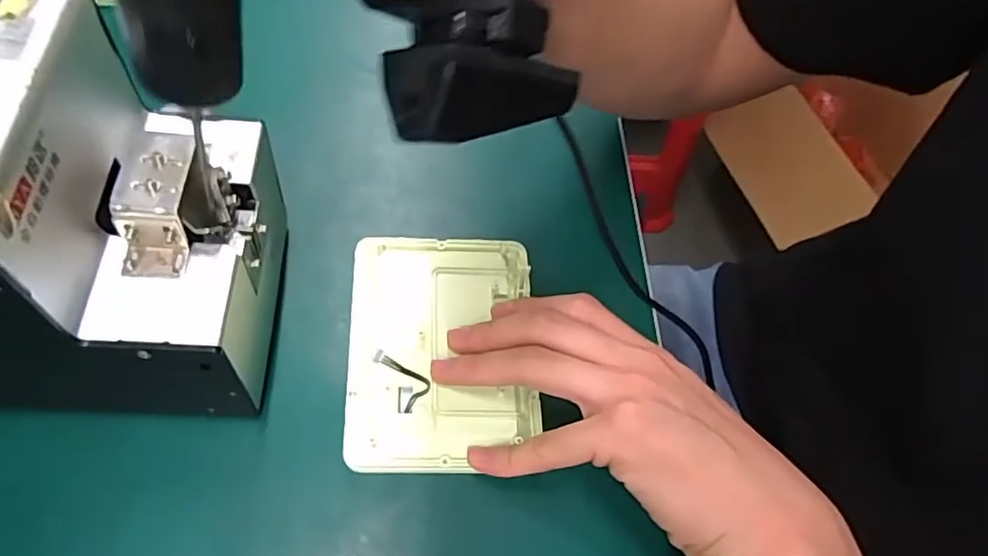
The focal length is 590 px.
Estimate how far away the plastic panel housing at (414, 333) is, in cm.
31.3
